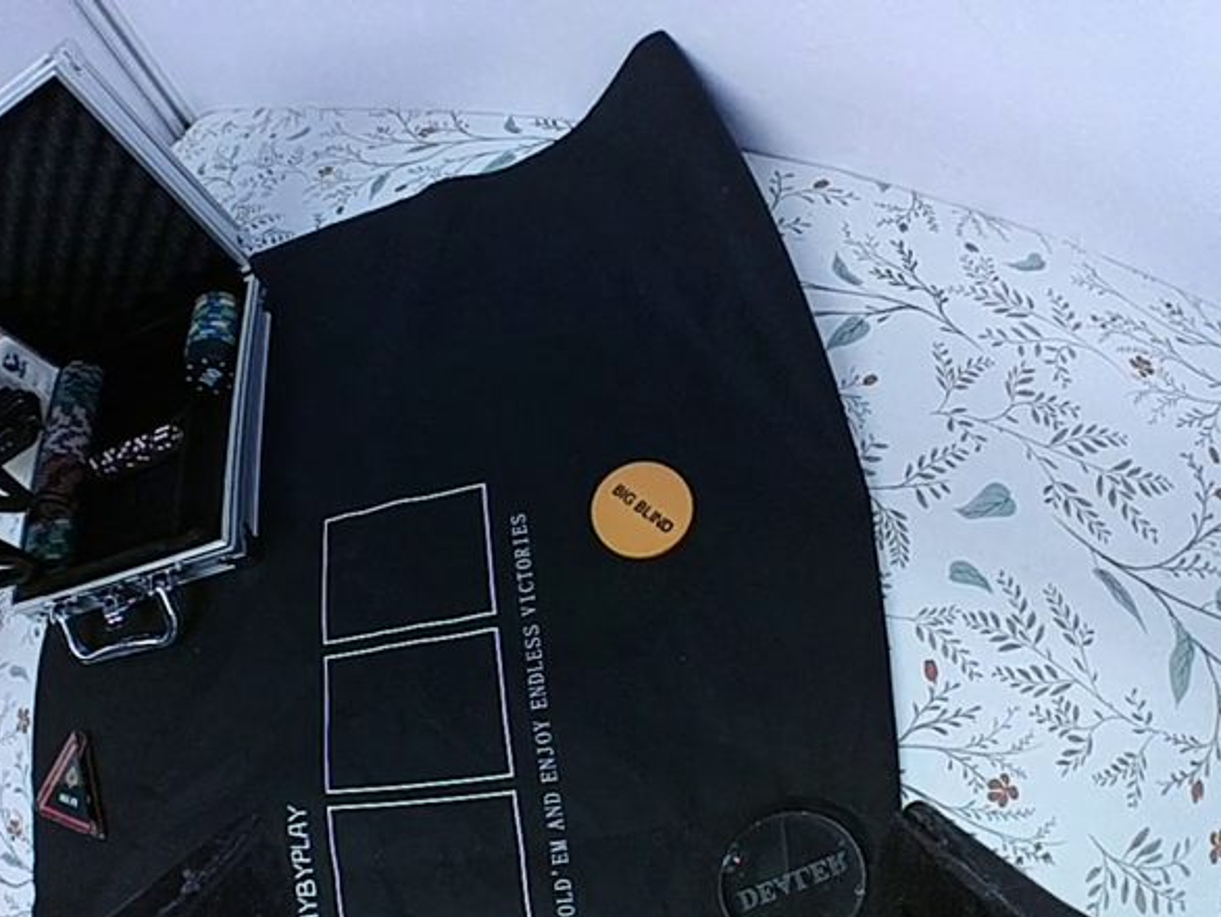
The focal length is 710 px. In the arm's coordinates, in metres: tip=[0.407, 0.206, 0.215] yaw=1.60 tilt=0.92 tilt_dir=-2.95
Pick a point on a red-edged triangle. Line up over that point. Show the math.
Red-edged triangle: pixel (65, 801)
Going straight down, the gripper lands at: (685, 833)
Gap right in the picture ≈ -0.367 m
Gap up in the picture ≈ -0.007 m (measured parallel to the ground, though from here the point appears above the landing spot)
Picture right, in the arm's axes = (cos(yaw), sin(yaw)) = (cos(1.60), sin(1.60)) = (-0.029, 1.000)
Picture up, in the arm's axes = (-sin(yaw), cos(yaw)) = (-1.000, -0.029)
Move = gap right · picture right + gap up · picture up = -0.367 · (-0.029, 1.000) + (-0.007) · (-1.000, -0.029) = (0.018, -0.367) m
Goal = tip + move = (0.407, 0.206) + (0.018, -0.367) = (0.425, -0.161) m
Length of the move = √(0.018² + (-0.367)²) = 0.367 m
Already lined up (within 0.02 m)? 0.367 ≥ 0.02, so no
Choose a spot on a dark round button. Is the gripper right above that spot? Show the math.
Dark round button: pixel (792, 874)
Going straight down, the gripper lands at: (685, 833)
Gap right in the picture ≈ 0.043 m
Gap up in the picture ≈ -0.021 m
Picture right, in the arm's axes = (cos(yaw), sin(yaw)) = (cos(1.60), sin(1.60)) = (-0.029, 1.000)
Picture up, in the arm's axes = (-sin(yaw), cos(yaw)) = (-1.000, -0.029)
Move = gap right · picture right + gap up · picture up = 0.043 · (-0.029, 1.000) + (-0.021) · (-1.000, -0.029) = (0.020, 0.044) m
Goal = tip + move = (0.407, 0.206) + (0.020, 0.044) = (0.427, 0.250) m
Length of the move = √(0.020² + 0.044²) = 0.048 m
Lined up (within 0.02 m)? 0.048 ≥ 0.02, so no
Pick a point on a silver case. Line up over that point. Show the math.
Silver case: pixel (107, 595)
Going straight down, the gripper lands at: (685, 833)
Gap right in the picture ≈ -0.321 m
Gap up in the picture ≈ 0.118 m
Picture right, in the arm's axes = (cos(yaw), sin(yaw)) = (cos(1.60), sin(1.60)) = (-0.029, 1.000)
Picture up, in the arm's axes = (-sin(yaw), cos(yaw)) = (-1.000, -0.029)
Move = gap right · picture right + gap up · picture up = -0.321 · (-0.029, 1.000) + 0.118 · (-1.000, -0.029) = (-0.109, -0.324) m
Goal = tip + move = (0.407, 0.206) + (-0.109, -0.324) = (0.298, -0.118) m
Length of the move = √((-0.109)² + (-0.324)²) = 0.342 m
Already lined up (within 0.02 m)? 0.342 ≥ 0.02, so no
